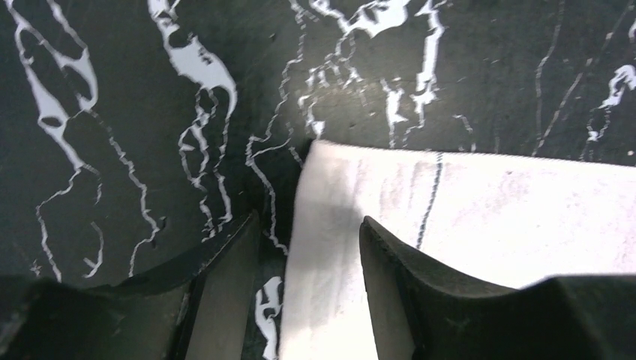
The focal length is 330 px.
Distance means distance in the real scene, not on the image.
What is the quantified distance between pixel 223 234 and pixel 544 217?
171 mm

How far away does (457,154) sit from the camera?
0.523 ft

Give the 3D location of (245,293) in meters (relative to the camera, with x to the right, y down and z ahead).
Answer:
(-0.028, 0.046, 0.135)

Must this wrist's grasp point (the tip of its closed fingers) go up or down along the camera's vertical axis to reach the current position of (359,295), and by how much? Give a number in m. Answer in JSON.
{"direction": "down", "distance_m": 0.041}

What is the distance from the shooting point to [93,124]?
0.434 ft

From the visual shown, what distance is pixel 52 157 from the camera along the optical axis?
0.133 meters

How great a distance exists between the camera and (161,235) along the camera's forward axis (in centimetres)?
14.9

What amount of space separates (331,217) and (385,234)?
0.042 m

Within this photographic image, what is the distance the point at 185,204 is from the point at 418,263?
0.104m

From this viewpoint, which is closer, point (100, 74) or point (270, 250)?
point (100, 74)

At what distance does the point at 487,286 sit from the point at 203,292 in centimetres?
6.9

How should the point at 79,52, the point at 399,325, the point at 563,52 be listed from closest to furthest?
the point at 399,325 → the point at 79,52 → the point at 563,52

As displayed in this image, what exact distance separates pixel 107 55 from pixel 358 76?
10.3cm

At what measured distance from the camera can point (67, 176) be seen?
0.136 metres

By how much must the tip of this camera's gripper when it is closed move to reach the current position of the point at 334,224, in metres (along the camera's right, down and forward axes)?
(0.013, 0.002, 0.011)

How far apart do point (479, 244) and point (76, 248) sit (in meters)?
0.200

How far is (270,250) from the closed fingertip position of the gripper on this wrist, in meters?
0.025

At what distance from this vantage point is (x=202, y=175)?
14.4 cm

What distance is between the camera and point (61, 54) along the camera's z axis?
124 mm

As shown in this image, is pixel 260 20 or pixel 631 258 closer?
pixel 260 20

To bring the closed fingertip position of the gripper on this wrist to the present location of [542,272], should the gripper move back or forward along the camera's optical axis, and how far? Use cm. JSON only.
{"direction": "forward", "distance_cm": 3.9}

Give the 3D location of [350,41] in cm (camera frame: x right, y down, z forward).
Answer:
(1.7, -6.1, 13.9)

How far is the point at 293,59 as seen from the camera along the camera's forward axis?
138 mm

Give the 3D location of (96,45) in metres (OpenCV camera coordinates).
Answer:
(-0.084, -0.054, 0.125)

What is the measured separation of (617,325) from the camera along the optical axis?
31 millimetres

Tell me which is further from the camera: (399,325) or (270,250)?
(270,250)

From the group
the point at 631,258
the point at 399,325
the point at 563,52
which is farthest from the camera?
the point at 631,258
